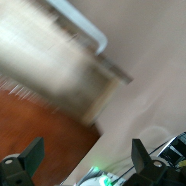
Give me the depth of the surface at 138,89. 54.9 cm.
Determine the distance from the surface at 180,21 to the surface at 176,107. 33.0 cm.
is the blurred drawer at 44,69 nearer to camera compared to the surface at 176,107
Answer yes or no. Yes.
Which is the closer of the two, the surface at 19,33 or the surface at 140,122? The surface at 19,33.
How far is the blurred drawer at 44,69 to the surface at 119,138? 41.3 cm.
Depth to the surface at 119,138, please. 60.8 cm.
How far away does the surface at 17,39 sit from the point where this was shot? 32.5 cm.
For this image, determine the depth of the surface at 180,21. 49.6 cm.
